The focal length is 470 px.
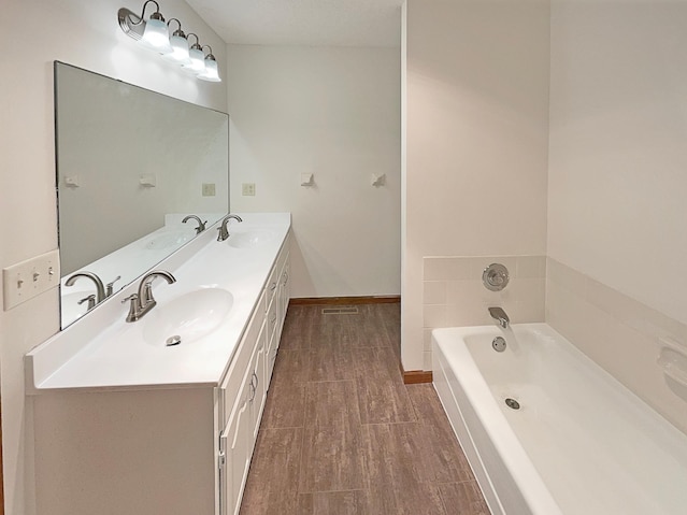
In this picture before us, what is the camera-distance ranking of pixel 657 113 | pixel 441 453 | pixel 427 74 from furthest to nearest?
pixel 427 74 → pixel 441 453 → pixel 657 113

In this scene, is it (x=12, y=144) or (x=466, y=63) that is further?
(x=466, y=63)

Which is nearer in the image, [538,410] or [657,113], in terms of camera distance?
[657,113]

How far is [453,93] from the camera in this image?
2837 mm

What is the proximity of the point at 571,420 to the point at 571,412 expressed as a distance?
0.06m

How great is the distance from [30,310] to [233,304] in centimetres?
84

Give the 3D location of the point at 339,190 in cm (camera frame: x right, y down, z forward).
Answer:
(-4, -64, 449)

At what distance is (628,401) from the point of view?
6.90ft

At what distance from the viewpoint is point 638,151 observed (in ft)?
6.81

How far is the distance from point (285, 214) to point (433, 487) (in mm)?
2932

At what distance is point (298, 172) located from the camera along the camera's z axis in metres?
4.42

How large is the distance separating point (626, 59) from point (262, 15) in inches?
94.3

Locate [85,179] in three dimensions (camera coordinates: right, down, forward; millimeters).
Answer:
(-972, -296, 1767)

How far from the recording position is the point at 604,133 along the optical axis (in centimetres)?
232

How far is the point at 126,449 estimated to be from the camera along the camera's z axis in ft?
4.71

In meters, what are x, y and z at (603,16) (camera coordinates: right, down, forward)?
(1.28, -1.18, 2.30)

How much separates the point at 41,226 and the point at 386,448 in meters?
1.81

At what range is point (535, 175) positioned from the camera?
9.66 feet

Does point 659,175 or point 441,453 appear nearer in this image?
point 659,175

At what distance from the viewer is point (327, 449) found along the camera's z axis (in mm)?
2350

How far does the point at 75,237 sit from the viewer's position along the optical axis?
169cm

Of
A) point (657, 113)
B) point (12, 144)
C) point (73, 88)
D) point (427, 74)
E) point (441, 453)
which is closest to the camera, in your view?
point (12, 144)

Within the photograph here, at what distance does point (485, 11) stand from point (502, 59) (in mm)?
301
